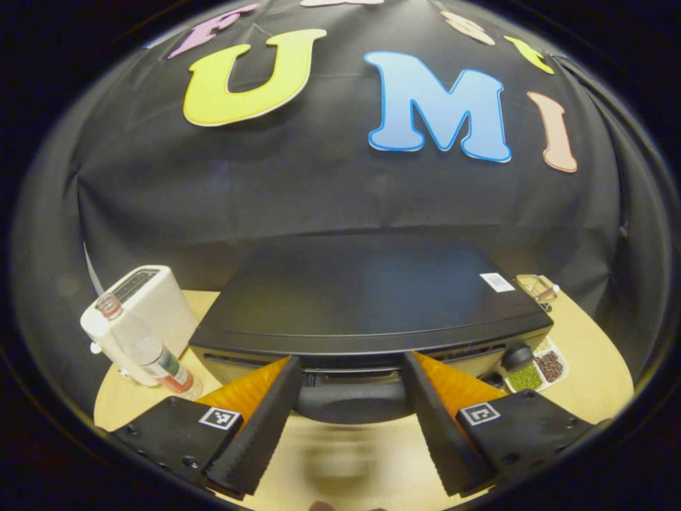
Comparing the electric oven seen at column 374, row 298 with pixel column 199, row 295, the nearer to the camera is the electric oven seen at column 374, row 298.
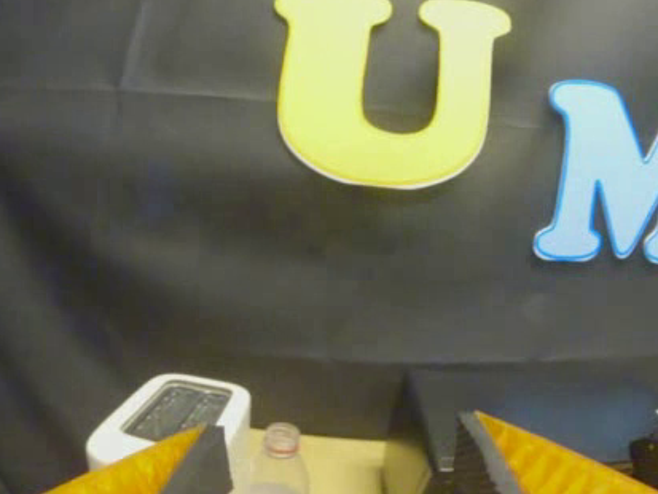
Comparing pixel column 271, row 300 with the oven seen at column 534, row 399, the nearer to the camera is the oven seen at column 534, row 399.
